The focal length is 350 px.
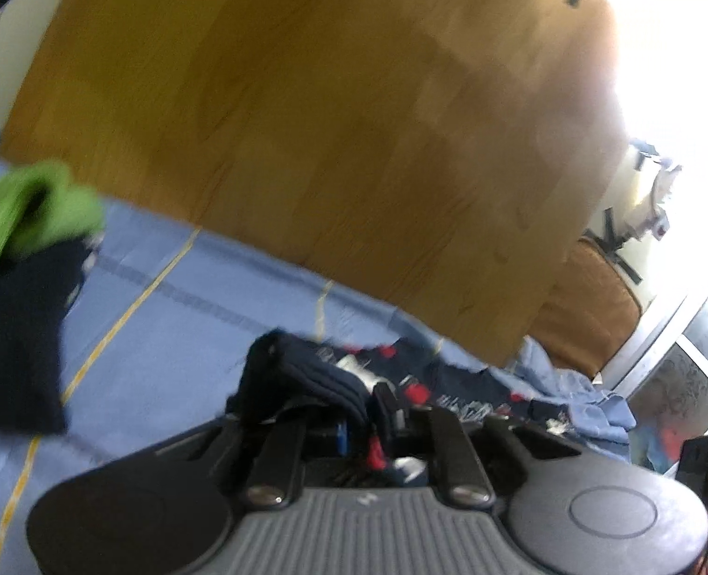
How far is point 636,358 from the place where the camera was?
552mm

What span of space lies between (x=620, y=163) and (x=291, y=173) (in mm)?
459

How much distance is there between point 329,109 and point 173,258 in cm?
21.3

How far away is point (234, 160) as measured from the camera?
0.335 m

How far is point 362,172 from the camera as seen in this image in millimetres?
361

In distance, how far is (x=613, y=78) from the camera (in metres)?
0.304

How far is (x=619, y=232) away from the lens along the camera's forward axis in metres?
0.430

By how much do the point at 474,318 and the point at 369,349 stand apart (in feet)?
0.666

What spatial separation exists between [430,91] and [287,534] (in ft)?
1.254

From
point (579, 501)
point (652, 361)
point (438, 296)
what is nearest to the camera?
point (579, 501)

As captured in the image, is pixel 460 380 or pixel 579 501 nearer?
pixel 579 501

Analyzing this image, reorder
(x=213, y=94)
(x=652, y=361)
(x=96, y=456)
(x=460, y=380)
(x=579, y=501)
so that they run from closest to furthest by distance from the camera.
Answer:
1. (x=579, y=501)
2. (x=96, y=456)
3. (x=213, y=94)
4. (x=460, y=380)
5. (x=652, y=361)

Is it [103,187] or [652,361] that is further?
[652,361]

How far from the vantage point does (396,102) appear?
1.068ft

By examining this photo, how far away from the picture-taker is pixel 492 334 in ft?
1.532

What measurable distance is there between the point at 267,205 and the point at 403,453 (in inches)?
12.75

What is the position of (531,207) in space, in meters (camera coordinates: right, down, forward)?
(0.223, -0.105, 0.393)

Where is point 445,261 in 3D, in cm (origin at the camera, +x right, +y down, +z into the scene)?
(11.3, -3.2, 42.1)

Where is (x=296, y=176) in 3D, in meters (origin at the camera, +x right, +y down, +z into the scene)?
(-0.061, -0.118, 0.355)

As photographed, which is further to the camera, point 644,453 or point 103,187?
point 644,453

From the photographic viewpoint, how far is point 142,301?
0.794 ft

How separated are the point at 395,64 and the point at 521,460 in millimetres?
360

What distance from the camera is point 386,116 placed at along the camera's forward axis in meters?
0.332
